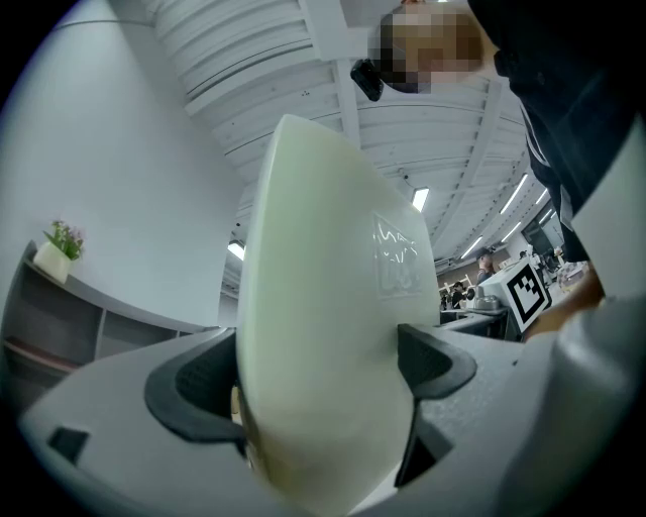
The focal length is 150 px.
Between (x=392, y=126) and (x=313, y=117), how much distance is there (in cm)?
86.4

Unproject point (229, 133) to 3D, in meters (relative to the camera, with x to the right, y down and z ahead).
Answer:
(-0.889, -1.184, 1.091)

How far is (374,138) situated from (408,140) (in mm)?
448

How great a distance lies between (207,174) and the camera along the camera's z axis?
0.990m

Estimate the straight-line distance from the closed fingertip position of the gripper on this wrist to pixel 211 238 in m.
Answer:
1.188

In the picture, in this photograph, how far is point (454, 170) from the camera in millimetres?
1772

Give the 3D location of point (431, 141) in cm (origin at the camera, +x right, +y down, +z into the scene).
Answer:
(138.7, -146.3, 141.3)

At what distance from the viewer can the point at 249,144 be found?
1241 millimetres

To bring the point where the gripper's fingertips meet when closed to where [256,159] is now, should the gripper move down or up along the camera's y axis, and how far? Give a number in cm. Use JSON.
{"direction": "up", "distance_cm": 109.4}

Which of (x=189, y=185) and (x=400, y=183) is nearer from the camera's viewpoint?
(x=189, y=185)

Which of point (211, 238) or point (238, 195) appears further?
point (238, 195)

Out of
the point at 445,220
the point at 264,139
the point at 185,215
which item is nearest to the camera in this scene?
the point at 185,215

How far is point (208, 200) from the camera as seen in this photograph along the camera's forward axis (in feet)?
3.222

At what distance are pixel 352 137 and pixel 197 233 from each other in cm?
150.7

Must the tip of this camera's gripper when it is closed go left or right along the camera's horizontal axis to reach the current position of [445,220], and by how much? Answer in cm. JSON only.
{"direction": "right", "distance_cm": 261.2}

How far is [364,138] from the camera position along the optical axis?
1.393 m

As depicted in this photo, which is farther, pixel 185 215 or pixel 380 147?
pixel 380 147

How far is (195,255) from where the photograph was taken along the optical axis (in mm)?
791

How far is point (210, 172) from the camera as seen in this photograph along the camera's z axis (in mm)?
1029

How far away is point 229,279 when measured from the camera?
3.504 metres

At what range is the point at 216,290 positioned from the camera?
0.894 m

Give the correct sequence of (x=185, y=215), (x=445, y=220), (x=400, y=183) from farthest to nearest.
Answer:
(x=445, y=220) > (x=400, y=183) > (x=185, y=215)

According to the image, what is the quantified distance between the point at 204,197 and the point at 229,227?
32.8 centimetres

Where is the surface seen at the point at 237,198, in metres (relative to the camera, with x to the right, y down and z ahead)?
(-0.867, -0.600, 1.392)

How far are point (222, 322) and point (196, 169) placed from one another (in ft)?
15.114

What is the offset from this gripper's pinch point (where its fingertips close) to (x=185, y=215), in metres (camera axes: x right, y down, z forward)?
(-0.873, -0.314, 0.644)

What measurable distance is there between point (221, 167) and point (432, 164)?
262.7 cm
